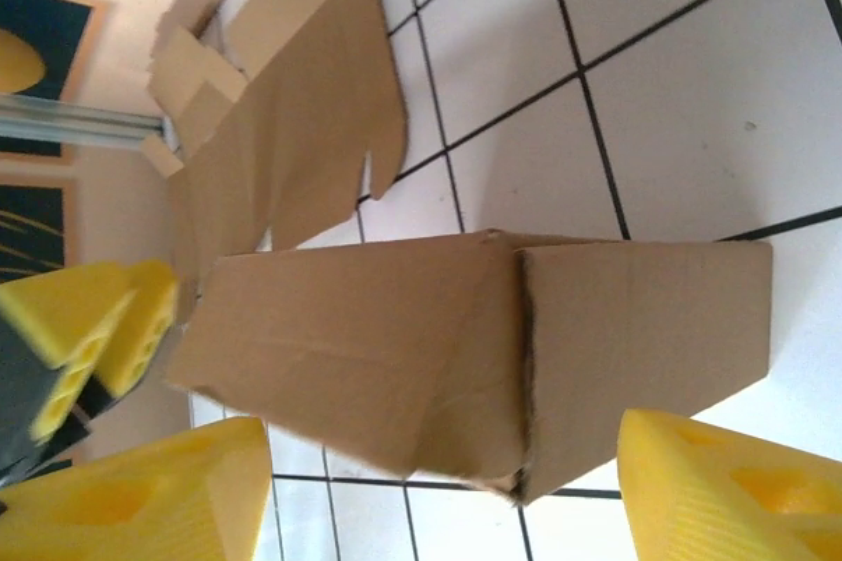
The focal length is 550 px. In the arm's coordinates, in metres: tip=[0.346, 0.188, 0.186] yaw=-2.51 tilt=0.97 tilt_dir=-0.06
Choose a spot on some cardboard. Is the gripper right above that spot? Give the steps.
Cardboard: at (482, 359)
Spot straight below the gripper: (510, 425)
Error right in the image ≈ -0.002 m
Error up in the image ≈ 0.013 m
Image right, in the arm's axes = (cos(yaw), sin(yaw)) = (cos(-2.51), sin(-2.51)) = (-0.807, -0.590)
Image up, in the arm's axes = (-sin(yaw), cos(yaw)) = (0.590, -0.807)
Move = error right * image right + error up * image up = -0.002 * (-0.807, -0.590) + 0.013 * (0.590, -0.807) = (0.009, -0.009) m
Goal = tip + move = (0.346, 0.188) + (0.009, -0.009) = (0.355, 0.179) m
Distance to move = sqrt(0.009^2 + (-0.009)^2) = 0.013 m
Lined up (within 0.02 m)? 0.013 < 0.02, so yes
